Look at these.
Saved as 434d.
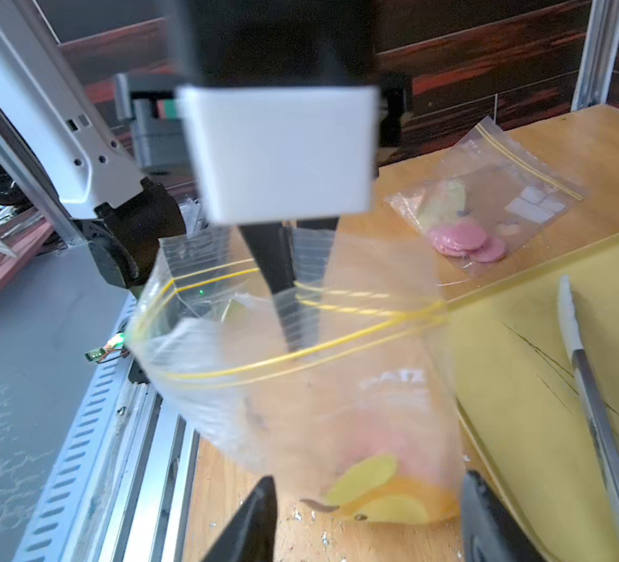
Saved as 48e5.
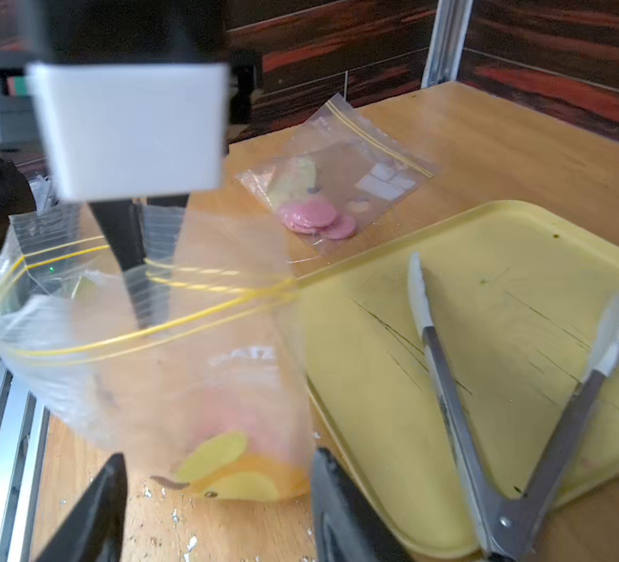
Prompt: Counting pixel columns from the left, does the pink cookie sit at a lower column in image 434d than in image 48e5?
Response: no

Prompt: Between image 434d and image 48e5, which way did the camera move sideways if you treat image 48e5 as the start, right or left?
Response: left

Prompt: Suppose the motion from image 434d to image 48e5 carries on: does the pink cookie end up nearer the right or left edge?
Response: left

